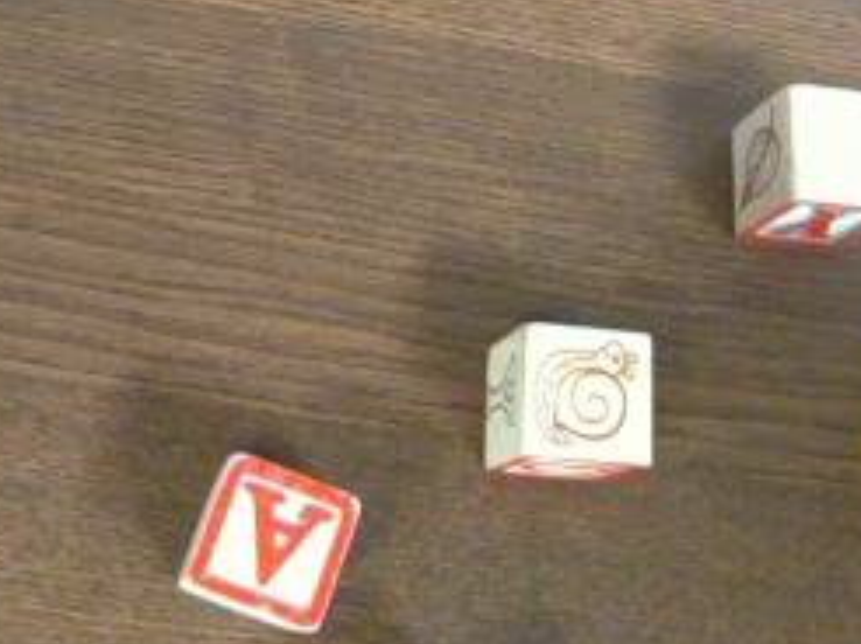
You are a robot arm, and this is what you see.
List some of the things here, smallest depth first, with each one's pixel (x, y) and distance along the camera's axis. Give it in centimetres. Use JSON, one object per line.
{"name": "wooden letter block", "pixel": [271, 544], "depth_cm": 24.2}
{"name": "wooden letter block", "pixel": [561, 400], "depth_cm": 25.7}

